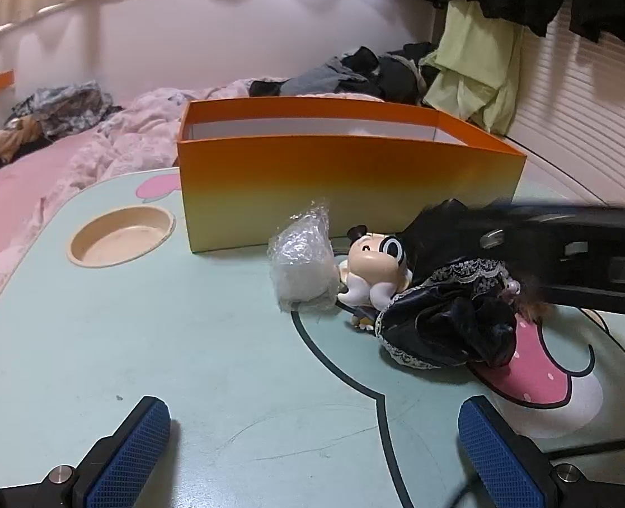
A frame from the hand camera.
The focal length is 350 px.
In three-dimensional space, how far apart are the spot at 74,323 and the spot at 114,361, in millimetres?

Straight line: 39 millimetres.

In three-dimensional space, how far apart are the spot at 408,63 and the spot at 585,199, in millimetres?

Straight line: 796 millimetres.

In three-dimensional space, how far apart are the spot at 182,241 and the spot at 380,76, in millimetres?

Straight line: 1157 millimetres.

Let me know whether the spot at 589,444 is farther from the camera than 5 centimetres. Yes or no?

yes

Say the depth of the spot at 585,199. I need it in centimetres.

Close to 74.4 centimetres.

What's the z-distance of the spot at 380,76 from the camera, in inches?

Roughly 43.8 inches from the viewpoint.

